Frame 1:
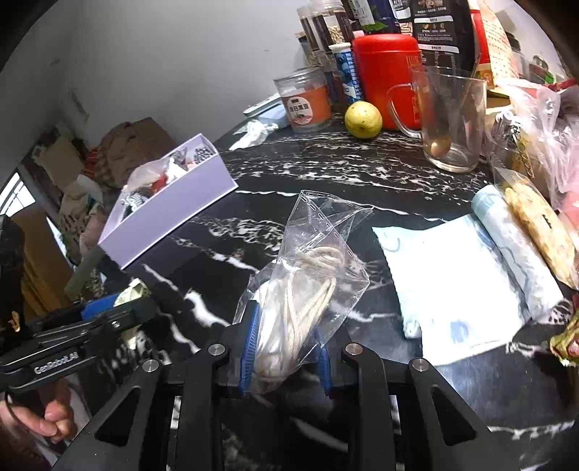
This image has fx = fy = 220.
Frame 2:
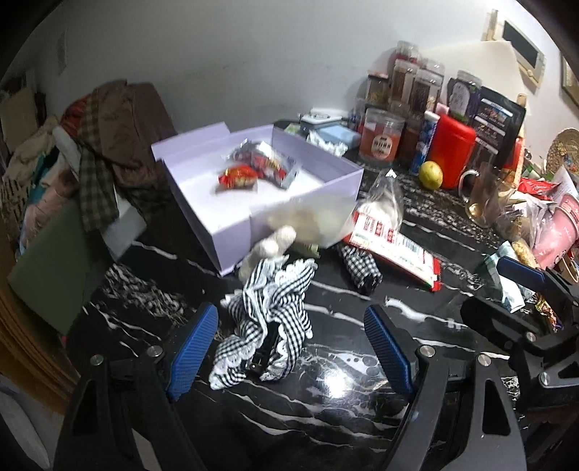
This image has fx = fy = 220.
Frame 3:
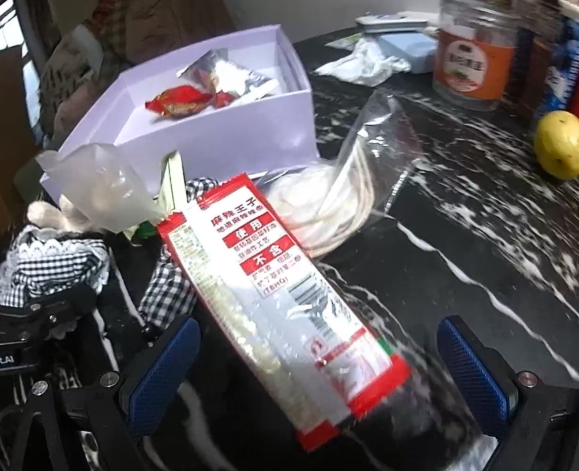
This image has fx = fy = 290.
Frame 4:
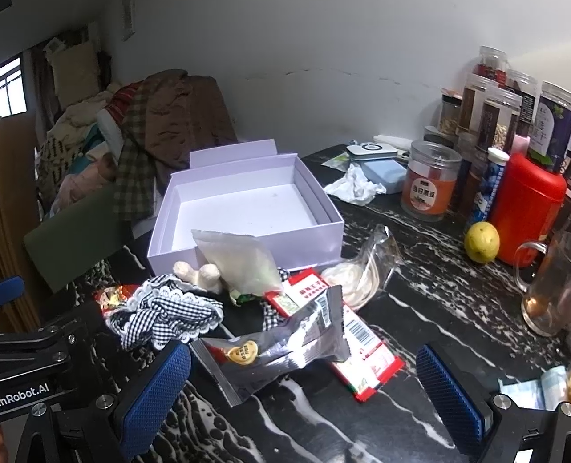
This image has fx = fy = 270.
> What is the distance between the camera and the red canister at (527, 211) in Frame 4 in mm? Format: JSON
{"estimate_mm": 254}
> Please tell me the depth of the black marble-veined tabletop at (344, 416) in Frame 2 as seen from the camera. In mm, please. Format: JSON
{"estimate_mm": 136}
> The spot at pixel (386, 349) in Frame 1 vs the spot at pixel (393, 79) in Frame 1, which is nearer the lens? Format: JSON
{"estimate": "spot at pixel (386, 349) in Frame 1"}
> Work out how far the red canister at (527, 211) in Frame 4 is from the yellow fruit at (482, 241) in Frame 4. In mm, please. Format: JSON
{"estimate_mm": 82}
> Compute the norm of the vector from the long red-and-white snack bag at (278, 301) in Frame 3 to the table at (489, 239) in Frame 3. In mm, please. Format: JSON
{"estimate_mm": 127}
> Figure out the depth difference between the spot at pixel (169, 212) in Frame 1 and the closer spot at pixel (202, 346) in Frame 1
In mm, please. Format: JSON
{"estimate_mm": 115}
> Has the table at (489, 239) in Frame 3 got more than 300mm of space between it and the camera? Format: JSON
{"estimate": false}
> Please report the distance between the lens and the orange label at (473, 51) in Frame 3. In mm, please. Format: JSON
{"estimate_mm": 181}
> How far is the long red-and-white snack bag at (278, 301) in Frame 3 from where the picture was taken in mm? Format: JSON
{"estimate_mm": 125}
